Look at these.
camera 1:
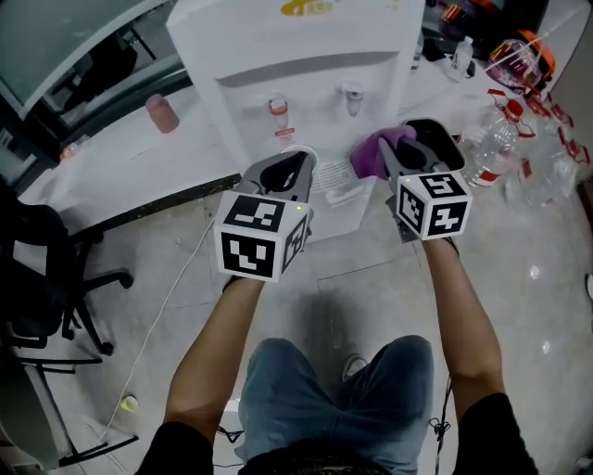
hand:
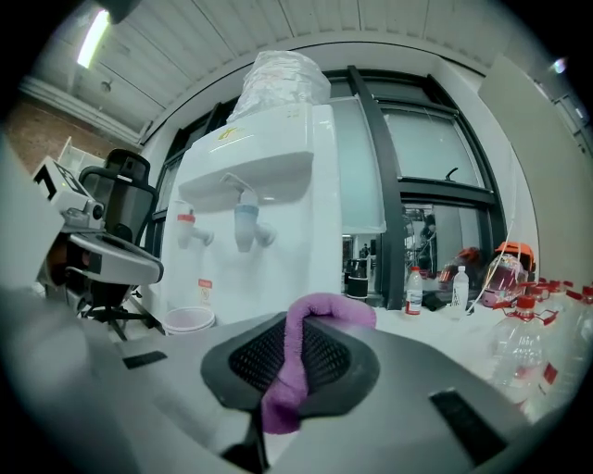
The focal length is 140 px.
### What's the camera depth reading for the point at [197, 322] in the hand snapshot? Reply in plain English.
About 16.7 centimetres from the camera.

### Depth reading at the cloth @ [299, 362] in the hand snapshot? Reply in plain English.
Around 7.1 centimetres.

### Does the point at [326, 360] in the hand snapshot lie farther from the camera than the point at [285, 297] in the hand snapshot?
No

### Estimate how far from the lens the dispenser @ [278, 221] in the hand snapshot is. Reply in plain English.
Close to 17.0 centimetres.

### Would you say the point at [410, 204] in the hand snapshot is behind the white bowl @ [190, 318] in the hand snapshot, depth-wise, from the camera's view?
Yes

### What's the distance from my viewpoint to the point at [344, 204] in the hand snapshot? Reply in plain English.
Maybe 78.2 centimetres.

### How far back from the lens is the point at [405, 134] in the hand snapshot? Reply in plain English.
Estimated at 69.1 centimetres.

